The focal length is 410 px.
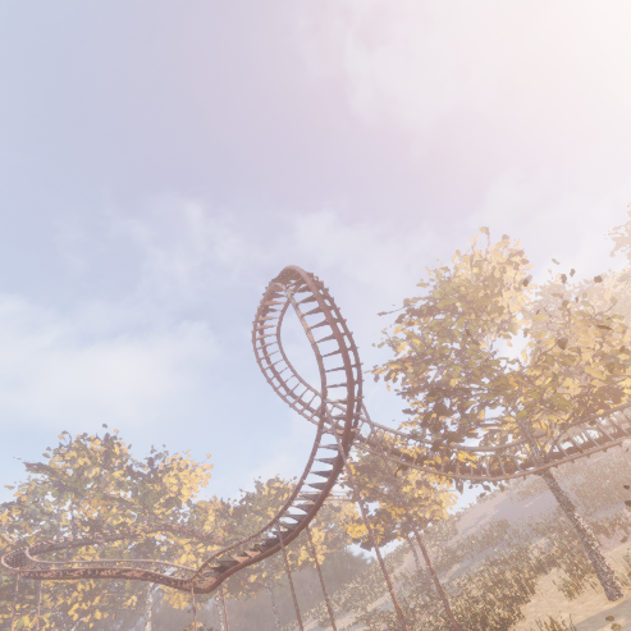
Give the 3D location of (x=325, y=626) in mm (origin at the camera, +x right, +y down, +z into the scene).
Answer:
(1264, 40814, 54232)

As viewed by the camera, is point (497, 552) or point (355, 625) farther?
point (355, 625)

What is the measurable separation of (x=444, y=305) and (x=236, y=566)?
824 inches

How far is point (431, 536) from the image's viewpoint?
63.9 meters

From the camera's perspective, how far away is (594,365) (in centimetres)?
2063

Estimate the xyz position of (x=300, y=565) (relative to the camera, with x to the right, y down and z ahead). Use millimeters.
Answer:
(-2214, 34619, 57163)

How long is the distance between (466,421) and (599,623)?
10.3 metres

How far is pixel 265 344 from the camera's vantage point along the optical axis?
106ft

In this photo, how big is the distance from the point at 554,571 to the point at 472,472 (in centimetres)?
1143

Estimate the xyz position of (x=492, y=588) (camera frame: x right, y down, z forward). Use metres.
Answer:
(12.78, 19.79, 30.20)

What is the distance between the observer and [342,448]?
63.3ft

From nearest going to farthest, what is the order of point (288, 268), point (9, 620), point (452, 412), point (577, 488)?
point (452, 412) < point (288, 268) < point (577, 488) < point (9, 620)

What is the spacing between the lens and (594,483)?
45781mm

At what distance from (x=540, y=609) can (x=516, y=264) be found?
68.5 ft

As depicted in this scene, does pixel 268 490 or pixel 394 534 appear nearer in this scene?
pixel 394 534

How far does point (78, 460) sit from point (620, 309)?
87.0 metres

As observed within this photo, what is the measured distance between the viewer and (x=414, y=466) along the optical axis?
26825mm

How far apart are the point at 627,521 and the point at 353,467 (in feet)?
73.1

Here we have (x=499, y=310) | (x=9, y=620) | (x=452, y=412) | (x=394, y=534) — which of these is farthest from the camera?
(x=9, y=620)

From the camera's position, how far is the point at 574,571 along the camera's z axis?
2569cm

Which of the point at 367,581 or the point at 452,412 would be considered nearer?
the point at 452,412

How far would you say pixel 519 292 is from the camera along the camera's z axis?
94.6 ft

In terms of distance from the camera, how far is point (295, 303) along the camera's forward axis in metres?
22.4
